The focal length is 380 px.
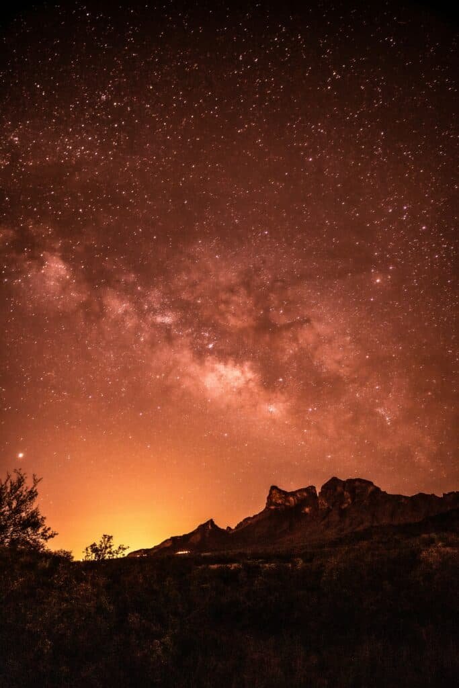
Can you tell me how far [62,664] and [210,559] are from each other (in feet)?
43.0

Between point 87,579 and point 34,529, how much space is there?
12.1 m

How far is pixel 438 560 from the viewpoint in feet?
43.9

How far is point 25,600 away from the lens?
33.7 feet

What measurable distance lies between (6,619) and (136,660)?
139 inches

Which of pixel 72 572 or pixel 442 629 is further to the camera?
pixel 72 572

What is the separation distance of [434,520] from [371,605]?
253 feet

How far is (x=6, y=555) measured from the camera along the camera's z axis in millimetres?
14484

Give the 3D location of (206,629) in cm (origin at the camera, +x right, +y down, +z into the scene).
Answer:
(-58, 721, 957)

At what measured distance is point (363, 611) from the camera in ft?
33.6

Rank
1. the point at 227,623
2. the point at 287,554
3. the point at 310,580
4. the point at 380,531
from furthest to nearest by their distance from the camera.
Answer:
1. the point at 380,531
2. the point at 287,554
3. the point at 310,580
4. the point at 227,623

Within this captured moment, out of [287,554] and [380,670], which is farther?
[287,554]

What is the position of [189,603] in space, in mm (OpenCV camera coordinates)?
(-1166, 7511, 10969)

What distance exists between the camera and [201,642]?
9062mm

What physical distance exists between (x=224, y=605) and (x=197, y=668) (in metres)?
3.01

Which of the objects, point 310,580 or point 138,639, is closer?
point 138,639

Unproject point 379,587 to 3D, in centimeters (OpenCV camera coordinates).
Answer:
(458, 745, 1159)

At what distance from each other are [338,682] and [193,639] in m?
3.44

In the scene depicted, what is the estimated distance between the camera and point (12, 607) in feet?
32.3

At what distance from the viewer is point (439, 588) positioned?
1106cm

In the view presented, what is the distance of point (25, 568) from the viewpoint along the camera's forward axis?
1304 centimetres

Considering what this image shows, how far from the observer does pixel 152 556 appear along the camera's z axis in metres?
19.7

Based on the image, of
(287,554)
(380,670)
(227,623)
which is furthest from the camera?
(287,554)
